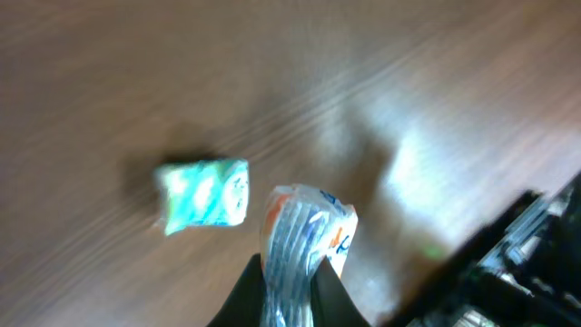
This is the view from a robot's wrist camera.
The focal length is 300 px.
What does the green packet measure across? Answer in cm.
About 7.1 centimetres.
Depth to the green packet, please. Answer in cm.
Estimated at 24.4 centimetres.
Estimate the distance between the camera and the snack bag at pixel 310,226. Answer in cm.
The camera is 8.1 centimetres from the snack bag at pixel 310,226.
